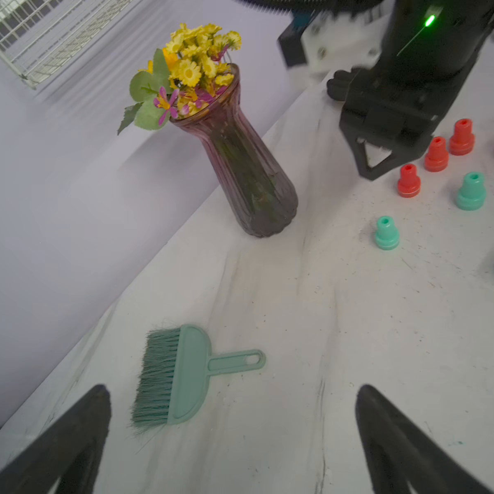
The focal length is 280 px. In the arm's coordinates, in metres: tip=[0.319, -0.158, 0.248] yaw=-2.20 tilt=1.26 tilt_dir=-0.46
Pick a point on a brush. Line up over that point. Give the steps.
Brush: pixel (180, 376)
Going straight down, the gripper lands at: (360, 471)
Gap right in the picture ≈ -0.201 m
Gap up in the picture ≈ 0.106 m
Picture right, in the arm's axes = (cos(yaw), sin(yaw)) = (cos(-2.20), sin(-2.20)) = (-0.589, -0.808)
Picture up, in the arm's axes = (-sin(yaw), cos(yaw)) = (0.808, -0.589)
Move = gap right × picture right + gap up × picture up = -0.201 × (-0.589, -0.808) + 0.106 × (0.808, -0.589) = (0.204, 0.100) m
New position = tip + move = (0.319, -0.158) + (0.204, 0.100) = (0.523, -0.058) m
Length of the move = √(0.204² + 0.100²) = 0.227 m
Already lined up (within 0.02 m)? 0.227 ≥ 0.02, so no
